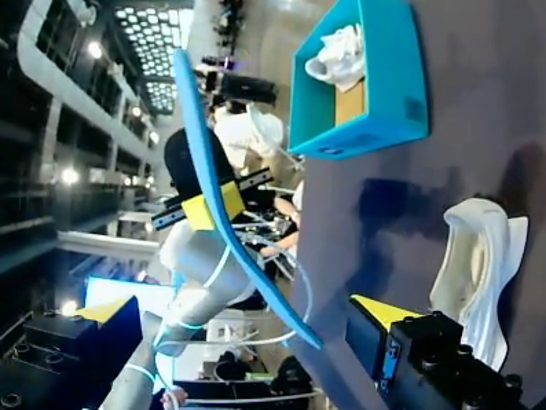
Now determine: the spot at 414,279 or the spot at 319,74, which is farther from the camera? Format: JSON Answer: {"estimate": "spot at 319,74"}
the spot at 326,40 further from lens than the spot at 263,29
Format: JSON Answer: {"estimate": false}
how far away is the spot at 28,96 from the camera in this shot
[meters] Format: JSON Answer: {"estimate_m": 3.70}
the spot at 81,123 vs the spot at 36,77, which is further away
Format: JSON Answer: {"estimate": "spot at 81,123"}
